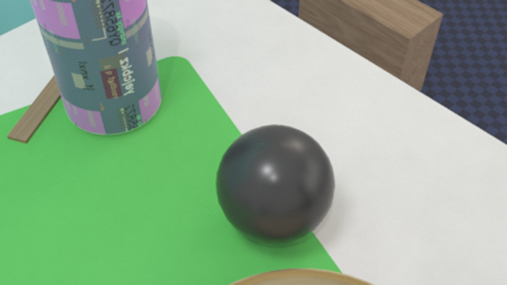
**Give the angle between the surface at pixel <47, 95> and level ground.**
approximately 0°

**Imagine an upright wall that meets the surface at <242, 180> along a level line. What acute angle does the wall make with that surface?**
approximately 42°

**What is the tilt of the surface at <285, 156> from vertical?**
approximately 78°

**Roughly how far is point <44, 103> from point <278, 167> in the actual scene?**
approximately 200 mm

